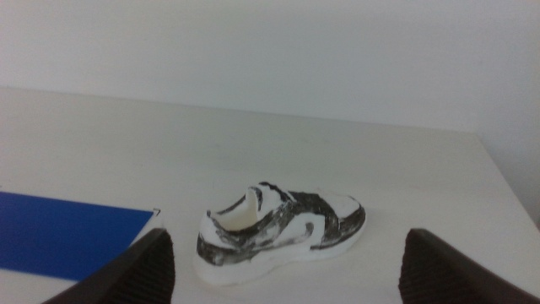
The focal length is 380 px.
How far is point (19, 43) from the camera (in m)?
0.66
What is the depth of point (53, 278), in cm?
32.1
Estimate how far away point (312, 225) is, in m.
0.35
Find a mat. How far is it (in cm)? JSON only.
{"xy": [67, 236], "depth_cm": 36.5}
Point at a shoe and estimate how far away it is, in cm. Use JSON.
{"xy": [282, 226], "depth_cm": 33.3}
